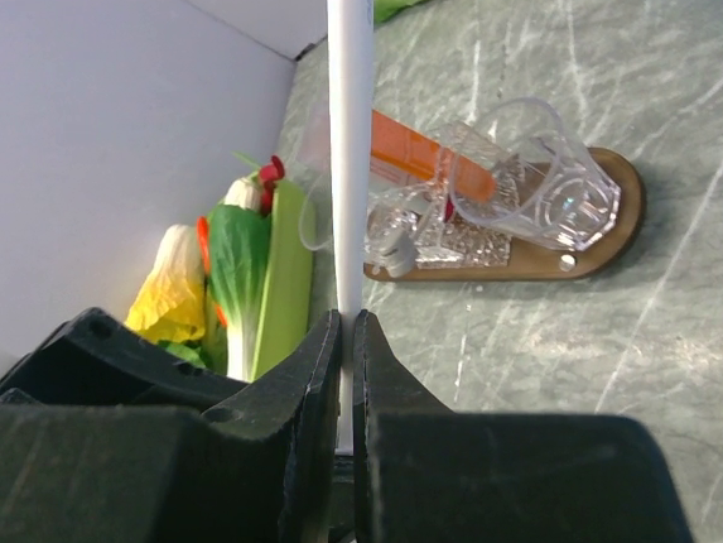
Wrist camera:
1. Depth to the spot at (x=244, y=163), please. Report lengths in mm.
906 mm.
2. Distance of the spot at (x=274, y=297) from the lens (mm)?
599 mm.
3. Can you tell how much farther the camera is from the spot at (x=188, y=332) than from the spot at (x=697, y=249) (mm)?
407 mm.
4. I'm trying to figure out if the spot at (x=197, y=232) or the spot at (x=244, y=53) is closer to the camera. Which?
The spot at (x=197, y=232).
